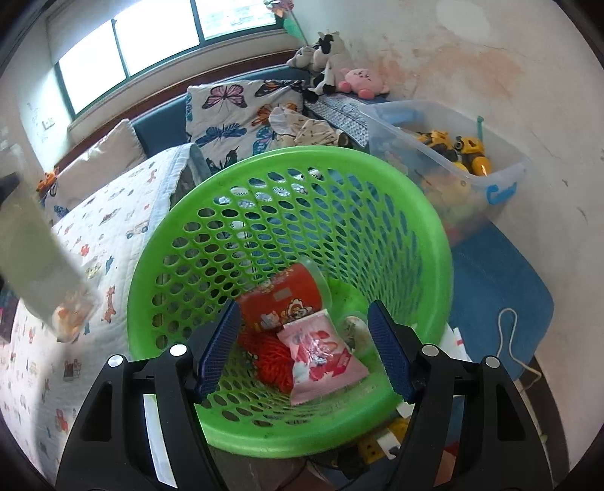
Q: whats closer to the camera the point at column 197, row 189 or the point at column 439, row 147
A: the point at column 197, row 189
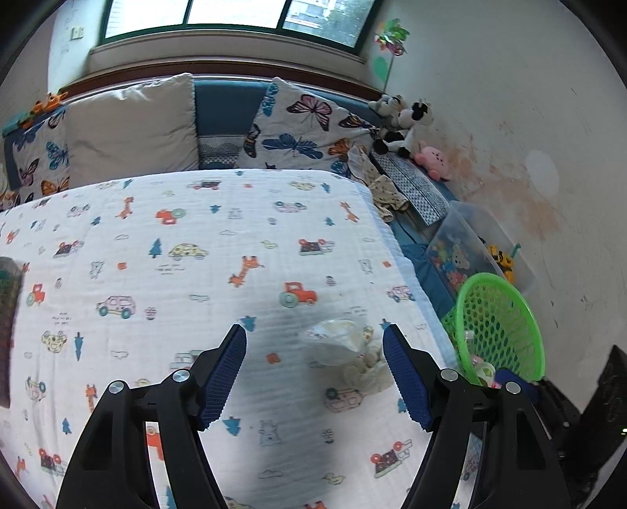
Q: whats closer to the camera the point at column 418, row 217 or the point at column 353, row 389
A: the point at column 353, row 389
